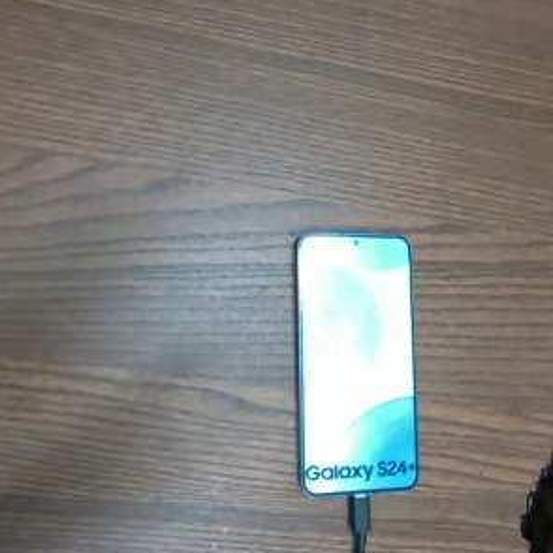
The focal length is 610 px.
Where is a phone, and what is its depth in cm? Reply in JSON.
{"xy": [360, 444], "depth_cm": 36.8}
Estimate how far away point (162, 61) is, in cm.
37.6
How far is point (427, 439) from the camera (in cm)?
38.9
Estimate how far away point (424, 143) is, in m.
0.410
